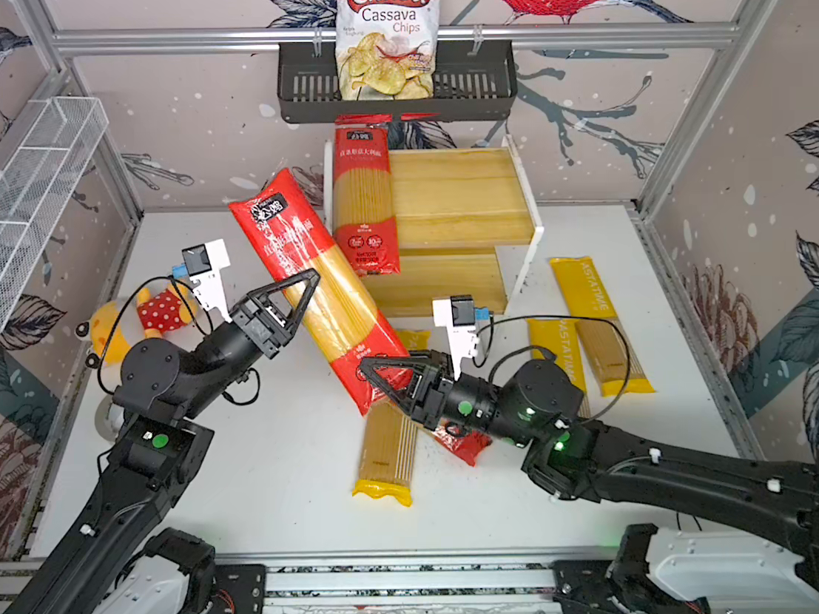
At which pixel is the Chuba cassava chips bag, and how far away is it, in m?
(388, 1), 0.857 m
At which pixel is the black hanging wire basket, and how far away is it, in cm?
(476, 81), 95.9 cm
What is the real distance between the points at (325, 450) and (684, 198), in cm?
96.3
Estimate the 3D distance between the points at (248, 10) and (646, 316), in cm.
93.5
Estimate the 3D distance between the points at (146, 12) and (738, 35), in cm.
102.7
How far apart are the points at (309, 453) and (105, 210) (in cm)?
70.1
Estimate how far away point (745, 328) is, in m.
0.960
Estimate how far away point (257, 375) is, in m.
0.607
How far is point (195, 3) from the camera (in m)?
0.927
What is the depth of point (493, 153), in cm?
84.8
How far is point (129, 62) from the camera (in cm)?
100.7
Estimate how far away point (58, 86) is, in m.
0.951
